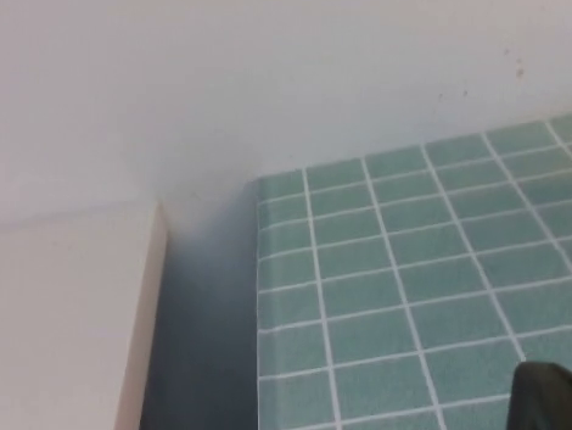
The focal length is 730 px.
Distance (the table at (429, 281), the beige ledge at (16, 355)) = 11.4 inches
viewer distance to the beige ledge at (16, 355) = 20.3 inches
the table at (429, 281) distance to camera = 18.6 inches
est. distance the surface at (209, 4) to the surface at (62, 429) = 13.1 inches
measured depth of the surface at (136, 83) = 24.0 inches
